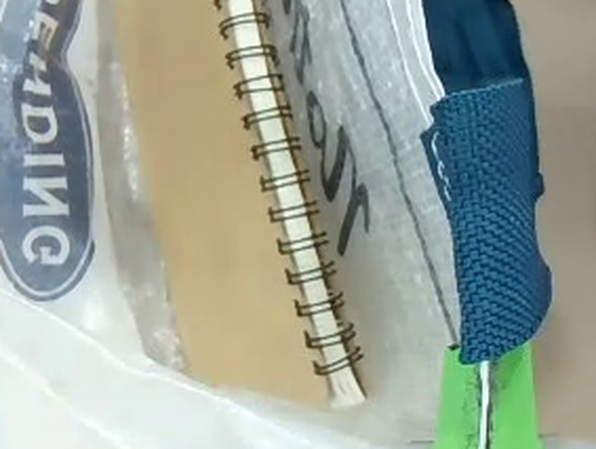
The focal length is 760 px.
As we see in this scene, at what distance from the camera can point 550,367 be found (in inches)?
12.29

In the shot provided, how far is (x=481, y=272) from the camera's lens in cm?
11.9

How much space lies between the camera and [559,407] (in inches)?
12.29

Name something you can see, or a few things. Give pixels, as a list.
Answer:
- notebook (192, 121)
- metal wire spiral (287, 178)

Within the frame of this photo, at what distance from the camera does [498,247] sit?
0.12 m

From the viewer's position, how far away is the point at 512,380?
4.90 inches

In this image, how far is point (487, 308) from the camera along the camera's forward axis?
0.390 feet
